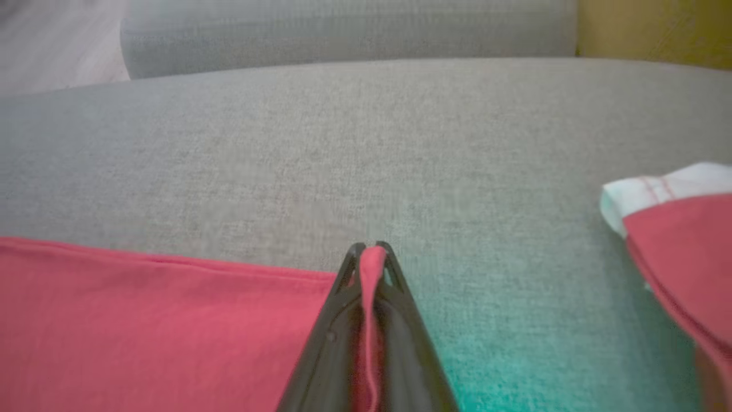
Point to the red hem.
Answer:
(370, 269)

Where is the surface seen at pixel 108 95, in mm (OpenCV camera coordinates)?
(-180, -94, 189)

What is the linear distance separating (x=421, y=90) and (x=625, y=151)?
0.352 ft

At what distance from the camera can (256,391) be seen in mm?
81

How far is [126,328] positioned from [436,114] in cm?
16.1

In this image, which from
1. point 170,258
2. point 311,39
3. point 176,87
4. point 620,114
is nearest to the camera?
point 170,258

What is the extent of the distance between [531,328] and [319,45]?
1.027 ft

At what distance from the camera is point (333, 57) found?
0.956 ft

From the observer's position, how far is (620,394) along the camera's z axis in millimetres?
84

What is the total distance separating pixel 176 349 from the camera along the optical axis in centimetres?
8.8

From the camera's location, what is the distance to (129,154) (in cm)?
14.7

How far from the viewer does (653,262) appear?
0.263 feet

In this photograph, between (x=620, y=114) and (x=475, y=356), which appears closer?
(x=475, y=356)

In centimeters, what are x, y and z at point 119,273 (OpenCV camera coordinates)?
(-9.4, 1.7, 10.4)

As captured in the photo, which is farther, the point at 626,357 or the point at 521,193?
the point at 521,193

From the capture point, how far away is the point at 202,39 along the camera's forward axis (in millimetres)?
296

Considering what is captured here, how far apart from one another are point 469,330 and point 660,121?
159mm

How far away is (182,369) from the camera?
0.085m
